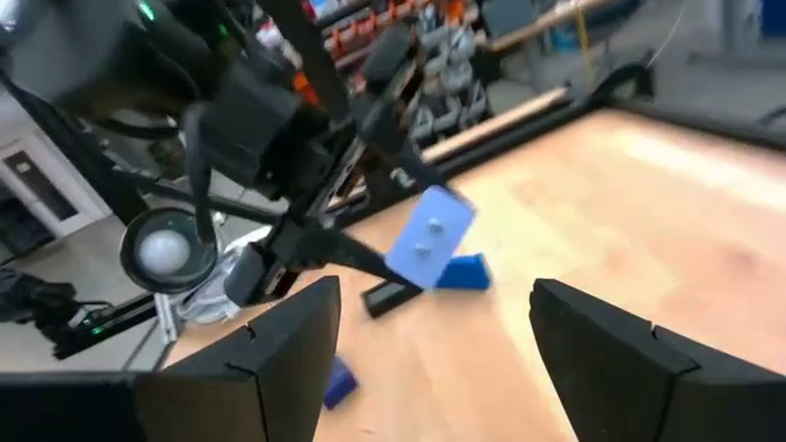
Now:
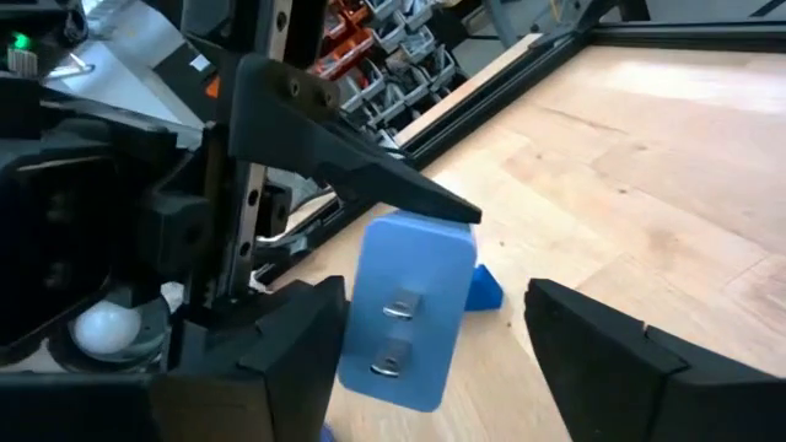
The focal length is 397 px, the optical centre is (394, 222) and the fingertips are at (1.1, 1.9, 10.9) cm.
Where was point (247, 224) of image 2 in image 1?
[340, 181]
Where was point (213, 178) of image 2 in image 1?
[339, 146]
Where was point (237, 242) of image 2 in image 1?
[331, 189]
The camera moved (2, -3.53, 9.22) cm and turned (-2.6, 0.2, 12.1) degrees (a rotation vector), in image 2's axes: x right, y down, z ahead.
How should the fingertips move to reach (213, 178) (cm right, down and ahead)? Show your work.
In image 1: (339, 146)
Lens distortion: small
With the camera's turn undone = (339, 146) rotated by (2.6, -0.2, -12.1) degrees = (320, 141)
Disparity in x = 320 − 213 = 107 px
Pixels from centre = 320 − 394 = -74 px
Depth = (focal length × move right − pixels from centre × move ahead) ÷ disparity = (397 × 2 − (-74) × 9.22) ÷ 107 = (794 − (-682.28)) ÷ 107 = 1476.28 ÷ 107 = 13.8 cm
Right of the camera = (x − centre x) × depth ÷ focal length = (213 − 394) × 13.8 ÷ 397 = -6.3 cm
Down from the camera = (y − centre y) × depth ÷ focal length = (178 − 222) × 13.8 ÷ 397 = -1.5 cm
Offset = (right, down, depth) − fingertips = (-6.3, -1.5, 13.8) − (1.1, 1.9, 10.9) = (-7.4, -3.4, 2.9) cm
Between the fingers? no
